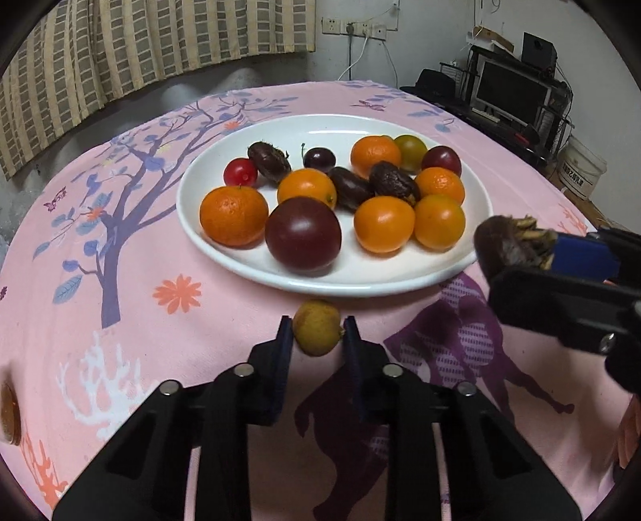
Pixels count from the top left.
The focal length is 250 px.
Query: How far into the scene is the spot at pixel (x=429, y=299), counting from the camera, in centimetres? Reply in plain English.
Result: The camera is separated from the spot at pixel (x=429, y=299) by 13.9 cm.
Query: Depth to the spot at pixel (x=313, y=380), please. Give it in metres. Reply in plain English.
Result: The spot at pixel (x=313, y=380) sits 0.112 m from the camera.
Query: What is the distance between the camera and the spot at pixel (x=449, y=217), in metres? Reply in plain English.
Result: The camera sees the spot at pixel (x=449, y=217) at a depth of 0.136 m.
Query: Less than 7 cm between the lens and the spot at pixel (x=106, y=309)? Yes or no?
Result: No
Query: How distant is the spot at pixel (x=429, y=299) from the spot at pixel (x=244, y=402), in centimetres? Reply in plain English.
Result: Straight-line distance, the spot at pixel (x=244, y=402) to the spot at pixel (x=429, y=299): 11.9 cm.
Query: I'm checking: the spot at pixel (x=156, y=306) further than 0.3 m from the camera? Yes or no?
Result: No
